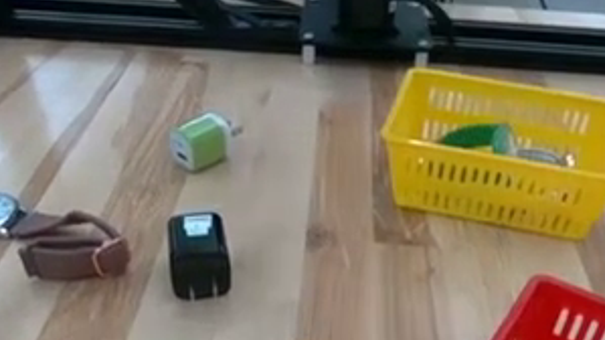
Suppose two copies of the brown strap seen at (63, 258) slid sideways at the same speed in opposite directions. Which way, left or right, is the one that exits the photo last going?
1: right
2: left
1

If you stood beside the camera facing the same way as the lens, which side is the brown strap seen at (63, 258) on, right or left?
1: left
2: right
1

